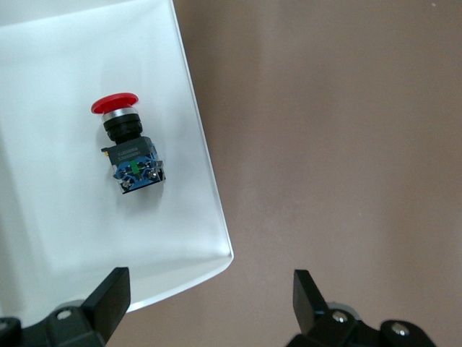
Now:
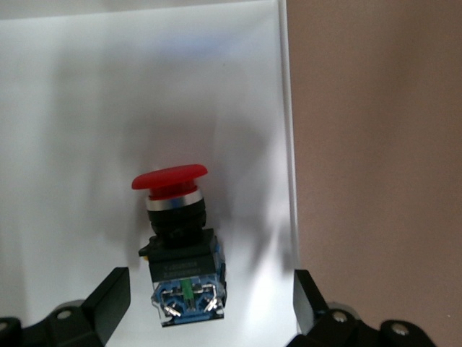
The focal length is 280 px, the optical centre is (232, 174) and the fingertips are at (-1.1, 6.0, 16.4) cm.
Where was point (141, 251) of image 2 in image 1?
[102, 149]
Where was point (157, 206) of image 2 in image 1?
[107, 117]
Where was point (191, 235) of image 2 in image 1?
[131, 133]
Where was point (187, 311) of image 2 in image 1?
[137, 181]
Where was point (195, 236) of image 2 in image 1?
[134, 133]
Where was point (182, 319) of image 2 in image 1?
[134, 186]
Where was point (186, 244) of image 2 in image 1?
[130, 139]
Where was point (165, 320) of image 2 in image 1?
[124, 190]
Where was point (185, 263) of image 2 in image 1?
[130, 149]
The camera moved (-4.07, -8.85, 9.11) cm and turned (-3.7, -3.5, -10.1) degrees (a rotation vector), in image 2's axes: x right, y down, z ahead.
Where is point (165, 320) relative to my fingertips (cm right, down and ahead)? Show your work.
Match in image 1: (124, 190)
Lens distortion: small
Without the rotation = (124, 190) rotated by (3.7, 3.5, 10.1) degrees = (144, 155)
Disparity in y = 155 − 320 = -165 px
Pixels from centre = 155 − 174 = -19 px
Depth = (focal length × move down − pixels from centre × move ahead) ÷ disparity = (280 × (-8.85) − (-19) × 9.11) ÷ (-165) = (-2478 − (-173.09)) ÷ (-165) = -2304.91 ÷ (-165) = 14.0 cm
Right of the camera = (x − centre x) × depth ÷ focal length = (165 − 232) × 14.0 ÷ 280 = -3.4 cm
Down from the camera = (y − centre y) × depth ÷ focal length = (320 − 174) × 14.0 ÷ 280 = 7.3 cm
Offset = (right, down, depth) − fingertips = (-3.4, 7.3, 14.0) − (-1.1, 6.0, 16.4) = (-2.3, 1.3, -2.4) cm
Between the fingers? maybe
